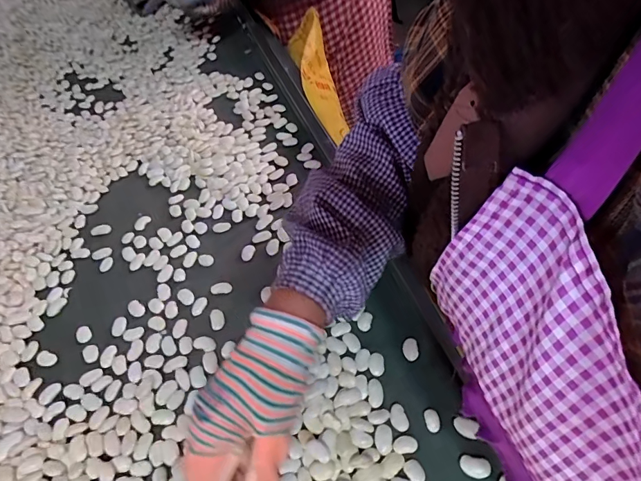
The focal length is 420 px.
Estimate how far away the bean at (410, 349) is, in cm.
40.1
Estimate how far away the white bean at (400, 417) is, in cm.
36.4
